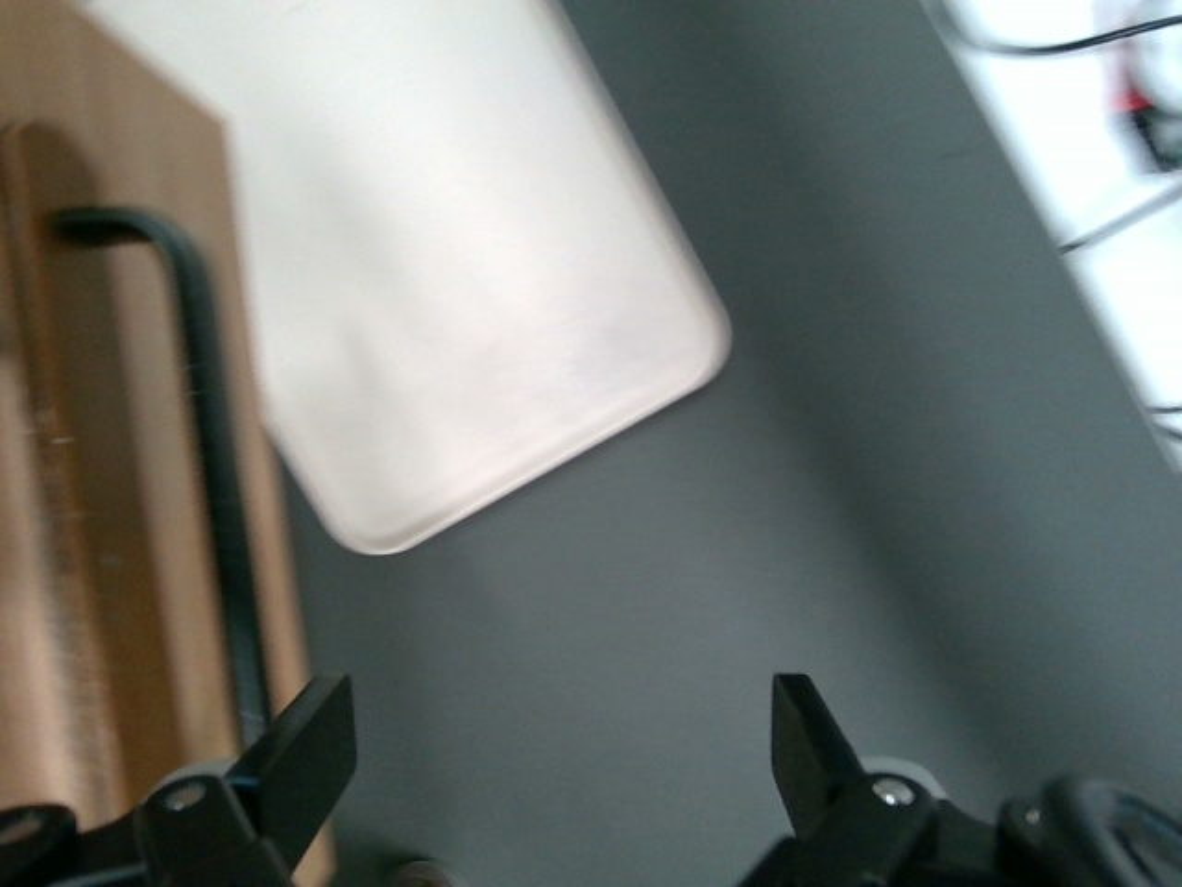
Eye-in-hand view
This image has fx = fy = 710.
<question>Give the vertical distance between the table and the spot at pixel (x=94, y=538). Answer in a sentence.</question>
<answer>Its height is 27.1 cm.</answer>
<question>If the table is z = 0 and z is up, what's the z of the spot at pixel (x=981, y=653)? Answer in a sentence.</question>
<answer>It's 0.0 cm up.</answer>
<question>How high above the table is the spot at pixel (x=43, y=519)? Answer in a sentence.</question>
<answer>It's 27.5 cm up.</answer>
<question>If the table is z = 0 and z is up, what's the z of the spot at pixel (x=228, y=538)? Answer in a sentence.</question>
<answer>It's 24.5 cm up.</answer>
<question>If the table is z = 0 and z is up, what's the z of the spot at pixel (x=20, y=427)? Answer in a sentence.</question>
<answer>It's 27.4 cm up.</answer>
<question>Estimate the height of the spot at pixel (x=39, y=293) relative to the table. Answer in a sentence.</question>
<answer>Its height is 27.1 cm.</answer>
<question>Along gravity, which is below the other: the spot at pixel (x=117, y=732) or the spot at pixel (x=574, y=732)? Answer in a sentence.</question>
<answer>The spot at pixel (x=574, y=732) is lower.</answer>
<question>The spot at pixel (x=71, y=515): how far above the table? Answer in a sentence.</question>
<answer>It's 27.5 cm up.</answer>
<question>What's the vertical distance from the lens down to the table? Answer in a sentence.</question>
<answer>It's 45.0 cm up.</answer>
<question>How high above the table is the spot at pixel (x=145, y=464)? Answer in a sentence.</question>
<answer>Its height is 25.2 cm.</answer>
